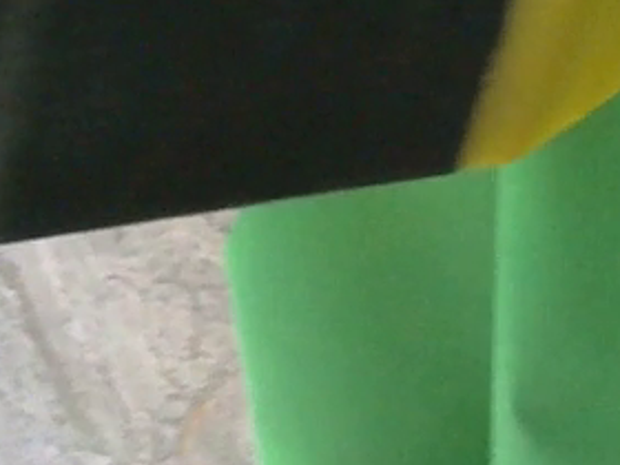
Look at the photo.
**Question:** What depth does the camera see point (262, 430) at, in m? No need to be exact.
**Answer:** 0.13 m.

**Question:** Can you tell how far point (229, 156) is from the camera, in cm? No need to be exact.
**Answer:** 6 cm.

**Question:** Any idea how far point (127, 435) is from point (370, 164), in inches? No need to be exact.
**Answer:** 4 in.

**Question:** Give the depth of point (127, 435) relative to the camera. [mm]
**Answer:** 147 mm.

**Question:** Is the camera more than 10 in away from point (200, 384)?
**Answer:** Nope.

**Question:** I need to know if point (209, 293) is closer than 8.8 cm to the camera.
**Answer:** Nope.

